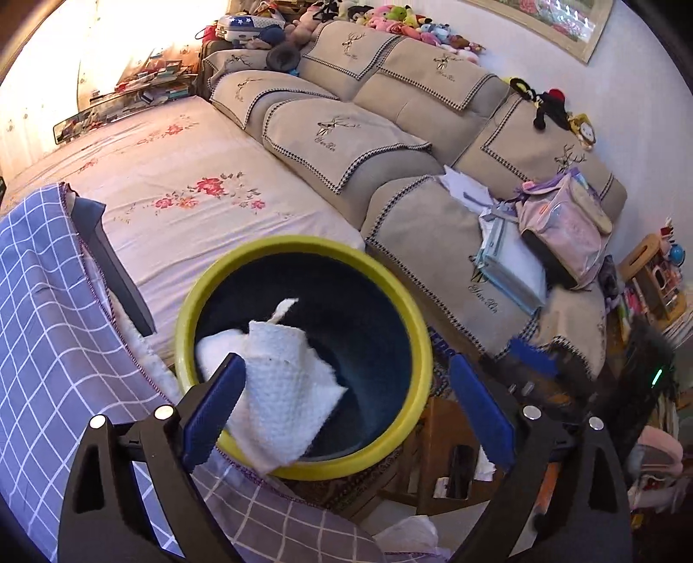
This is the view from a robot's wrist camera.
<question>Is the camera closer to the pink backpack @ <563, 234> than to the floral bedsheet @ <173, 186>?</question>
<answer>yes</answer>
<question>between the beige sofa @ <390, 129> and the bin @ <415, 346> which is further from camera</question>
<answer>the beige sofa</answer>
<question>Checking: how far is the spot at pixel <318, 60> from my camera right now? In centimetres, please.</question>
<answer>roughly 133.5 centimetres</answer>
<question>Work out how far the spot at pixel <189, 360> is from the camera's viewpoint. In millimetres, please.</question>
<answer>roughly 181 millimetres</answer>
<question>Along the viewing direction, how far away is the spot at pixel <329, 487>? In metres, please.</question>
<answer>roughly 0.656 metres</answer>
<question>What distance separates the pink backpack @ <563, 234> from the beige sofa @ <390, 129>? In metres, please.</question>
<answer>roughly 0.821 metres</answer>
